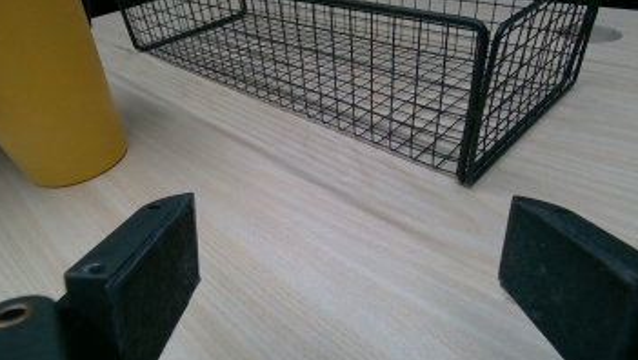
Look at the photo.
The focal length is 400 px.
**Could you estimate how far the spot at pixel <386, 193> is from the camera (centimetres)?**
approximately 19.9 centimetres

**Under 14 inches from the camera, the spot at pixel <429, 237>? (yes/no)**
yes

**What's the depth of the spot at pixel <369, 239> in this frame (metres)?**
approximately 0.176 metres

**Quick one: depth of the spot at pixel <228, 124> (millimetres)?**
approximately 269 millimetres

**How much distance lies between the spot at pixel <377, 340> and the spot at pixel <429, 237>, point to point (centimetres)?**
approximately 5.6 centimetres

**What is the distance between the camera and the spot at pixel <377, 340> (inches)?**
approximately 5.4 inches

